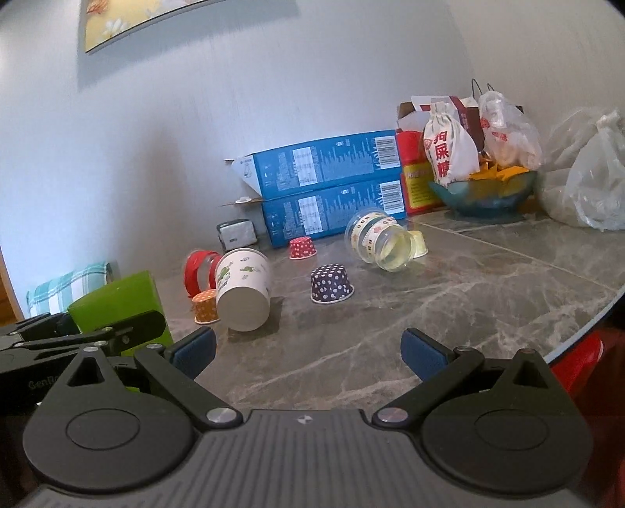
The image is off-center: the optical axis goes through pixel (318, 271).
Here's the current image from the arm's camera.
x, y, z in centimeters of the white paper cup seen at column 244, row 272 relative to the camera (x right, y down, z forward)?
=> (-6.6, 1.0, 28.5)
